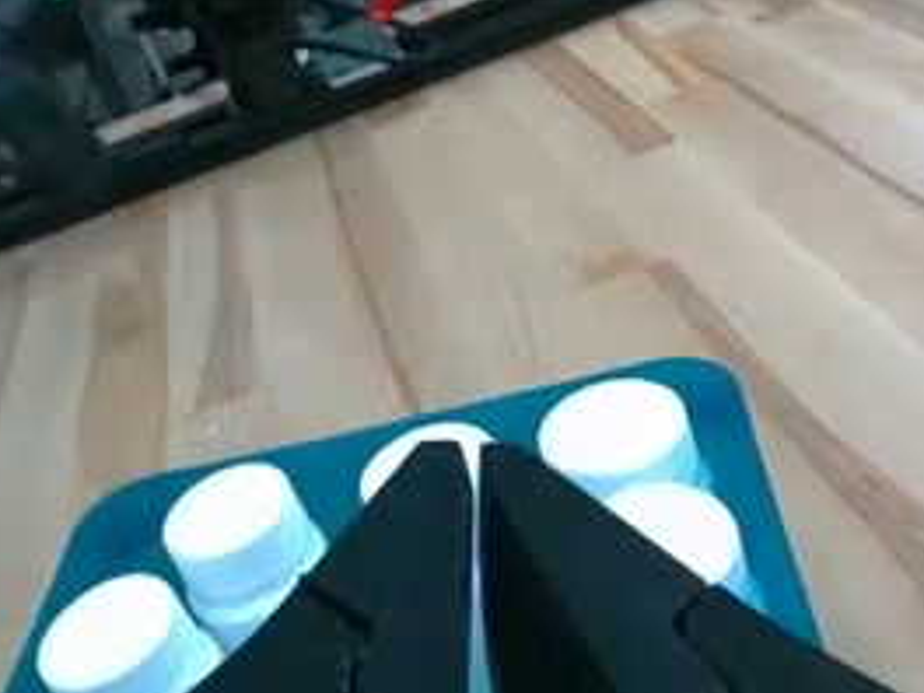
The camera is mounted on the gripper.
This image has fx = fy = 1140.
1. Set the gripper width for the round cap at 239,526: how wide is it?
3.5 cm
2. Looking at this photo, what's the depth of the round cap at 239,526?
28.6 cm
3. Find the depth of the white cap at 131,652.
26.1 cm
